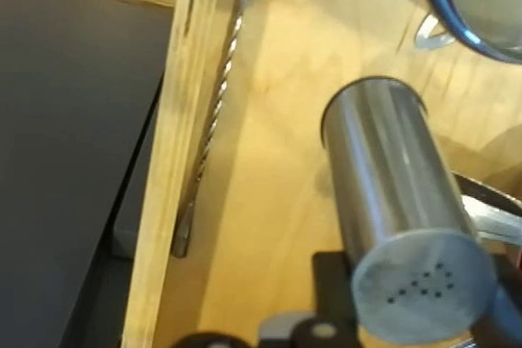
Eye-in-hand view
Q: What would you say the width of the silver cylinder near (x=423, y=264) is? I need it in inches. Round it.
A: 1 inch
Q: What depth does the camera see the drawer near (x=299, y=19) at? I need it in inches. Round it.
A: Looks like 12 inches.
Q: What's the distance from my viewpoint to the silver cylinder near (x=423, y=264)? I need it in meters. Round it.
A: I'd say 0.16 meters.
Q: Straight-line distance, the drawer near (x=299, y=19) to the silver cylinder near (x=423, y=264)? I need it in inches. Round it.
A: About 7 inches.
